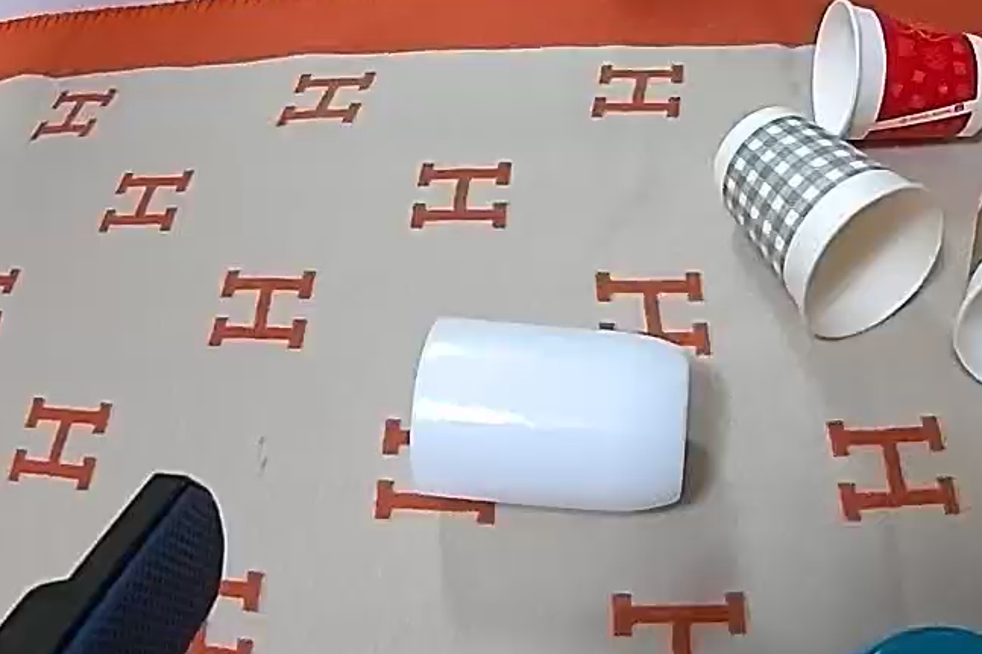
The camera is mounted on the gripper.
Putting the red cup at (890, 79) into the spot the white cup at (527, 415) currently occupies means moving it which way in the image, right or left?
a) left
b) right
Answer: a
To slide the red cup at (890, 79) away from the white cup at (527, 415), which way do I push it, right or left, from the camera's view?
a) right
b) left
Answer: a
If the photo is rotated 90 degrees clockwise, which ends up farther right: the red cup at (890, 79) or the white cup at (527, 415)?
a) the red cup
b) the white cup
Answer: a
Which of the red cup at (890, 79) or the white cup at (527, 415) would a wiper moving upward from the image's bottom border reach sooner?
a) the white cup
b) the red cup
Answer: a
